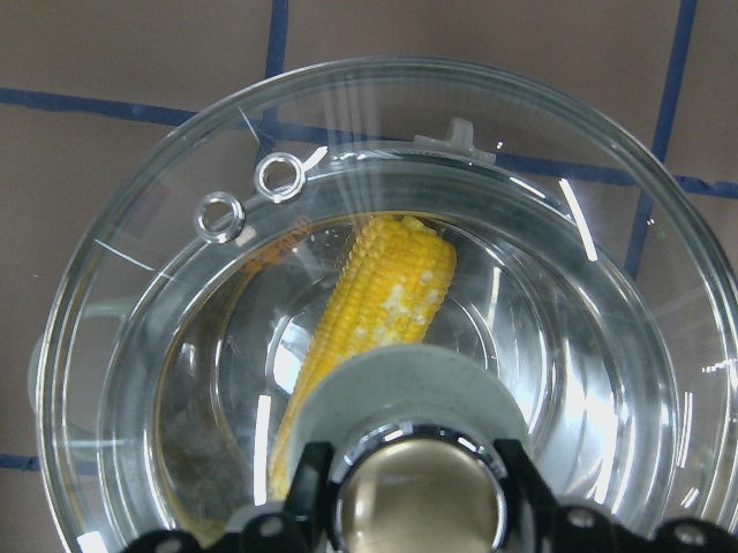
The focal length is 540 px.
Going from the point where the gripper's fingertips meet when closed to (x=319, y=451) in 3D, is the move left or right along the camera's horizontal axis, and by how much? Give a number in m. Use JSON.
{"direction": "left", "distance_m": 0.026}

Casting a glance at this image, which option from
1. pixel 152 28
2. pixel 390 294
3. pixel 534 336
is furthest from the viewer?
pixel 152 28

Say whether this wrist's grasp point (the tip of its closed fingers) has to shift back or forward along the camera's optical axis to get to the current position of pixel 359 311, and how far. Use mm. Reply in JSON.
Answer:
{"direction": "forward", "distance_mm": 89}

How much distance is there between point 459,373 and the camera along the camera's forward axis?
5.70 inches

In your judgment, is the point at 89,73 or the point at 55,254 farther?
the point at 55,254

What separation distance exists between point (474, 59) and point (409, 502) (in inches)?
10.67

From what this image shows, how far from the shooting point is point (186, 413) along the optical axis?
0.214 meters

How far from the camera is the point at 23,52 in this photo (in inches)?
12.13

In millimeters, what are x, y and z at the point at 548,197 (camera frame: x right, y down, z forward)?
(69, -32, 209)

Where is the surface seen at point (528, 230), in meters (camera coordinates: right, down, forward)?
(0.064, -0.019, 0.217)

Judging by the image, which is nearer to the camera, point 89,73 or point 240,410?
point 240,410

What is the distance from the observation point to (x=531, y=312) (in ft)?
0.863

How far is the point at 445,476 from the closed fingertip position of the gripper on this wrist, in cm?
4.2

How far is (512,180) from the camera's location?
20.9cm

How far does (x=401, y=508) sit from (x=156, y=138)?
27.6 cm

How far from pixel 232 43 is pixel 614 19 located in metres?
0.224

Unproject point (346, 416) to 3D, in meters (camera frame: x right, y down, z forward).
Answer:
(-0.006, 0.036, 0.139)

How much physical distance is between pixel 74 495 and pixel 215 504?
0.056 m

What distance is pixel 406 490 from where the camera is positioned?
121 mm

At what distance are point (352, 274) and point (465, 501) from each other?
0.147 m

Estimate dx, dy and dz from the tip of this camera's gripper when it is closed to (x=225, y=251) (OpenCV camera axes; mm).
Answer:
(-65, -68, 35)

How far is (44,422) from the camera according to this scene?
0.172m

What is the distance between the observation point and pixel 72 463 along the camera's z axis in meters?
0.177

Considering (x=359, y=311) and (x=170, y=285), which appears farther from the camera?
(x=359, y=311)

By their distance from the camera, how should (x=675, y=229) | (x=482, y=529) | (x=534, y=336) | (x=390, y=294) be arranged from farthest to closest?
1. (x=534, y=336)
2. (x=390, y=294)
3. (x=675, y=229)
4. (x=482, y=529)

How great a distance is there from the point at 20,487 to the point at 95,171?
0.735ft

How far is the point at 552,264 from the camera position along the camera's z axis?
0.726 ft
